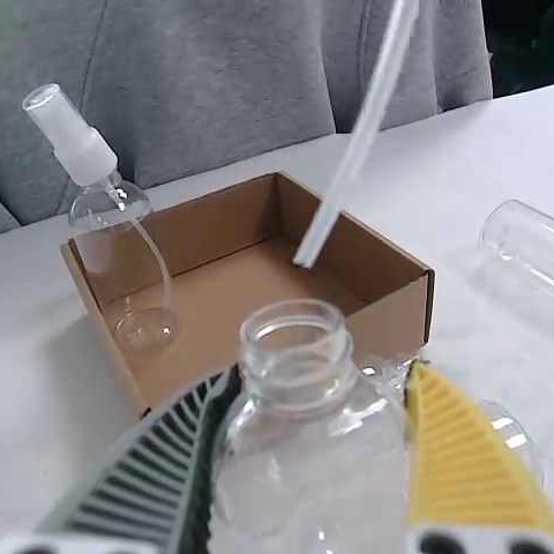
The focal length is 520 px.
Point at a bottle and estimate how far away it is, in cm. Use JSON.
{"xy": [109, 202], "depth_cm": 28.1}
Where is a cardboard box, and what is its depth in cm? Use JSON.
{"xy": [226, 242], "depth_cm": 40.9}
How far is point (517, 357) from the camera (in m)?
0.29
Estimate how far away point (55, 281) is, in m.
0.42
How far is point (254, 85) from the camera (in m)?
0.51
